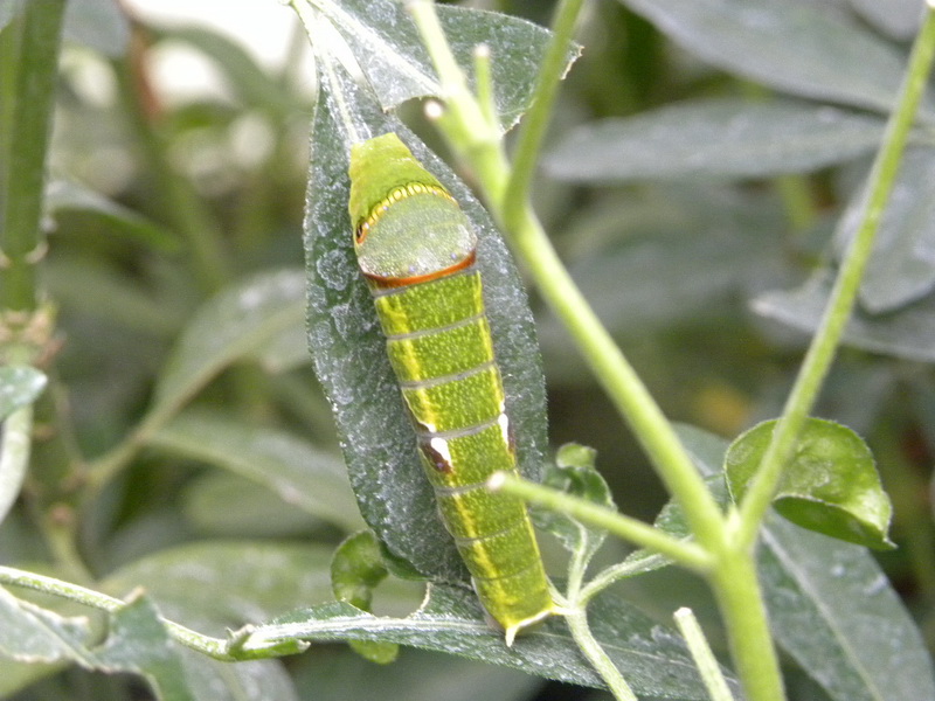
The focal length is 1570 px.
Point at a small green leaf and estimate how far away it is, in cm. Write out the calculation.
Location: (713, 141)
Endpoints: (545, 160), (881, 130)
Size in pixels = √((881 - 545)² + (160 - 130)²) = 337 px
Actual size ≈ 4.6 cm
Depth = focal length · actual size / size in pixels = 1570 · 4.6 / 337 = 21.4 cm
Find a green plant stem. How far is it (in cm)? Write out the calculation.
Location: (604, 519)
Endpoints: (492, 477), (710, 561)
Size in pixels = √((710 - 492)² + (561 - 477)²) = 234 px
Actual size ≈ 1.6 cm
Depth = focal length · actual size / size in pixels = 1570 · 1.6 / 234 = 10.7 cm
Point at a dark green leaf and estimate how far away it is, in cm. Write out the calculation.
Location: (368, 361)
Endpoints: (347, 81), (445, 578)
Size in pixels = √((445 - 347)² + (578 - 81)²) = 507 px
Actual size ≈ 4.5 cm
Depth = focal length · actual size / size in pixels = 1570 · 4.5 / 507 = 13.9 cm
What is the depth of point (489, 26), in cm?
14.1
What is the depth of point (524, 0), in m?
0.253
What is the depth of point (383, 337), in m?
0.140
